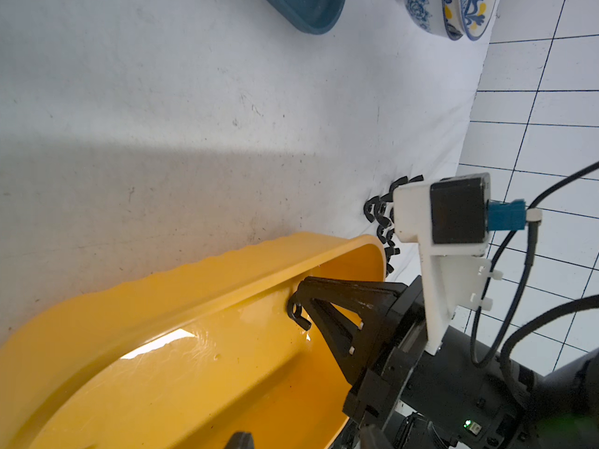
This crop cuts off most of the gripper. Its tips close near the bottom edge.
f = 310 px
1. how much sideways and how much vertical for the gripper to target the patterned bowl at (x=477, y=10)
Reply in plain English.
Centering the claw on the patterned bowl at (x=477, y=10) means moving it 14.9 centimetres right and 14.5 centimetres up.
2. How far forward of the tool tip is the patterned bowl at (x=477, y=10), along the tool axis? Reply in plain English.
The gripper's remaining advance to be level with the patterned bowl at (x=477, y=10) is 25.1 centimetres.
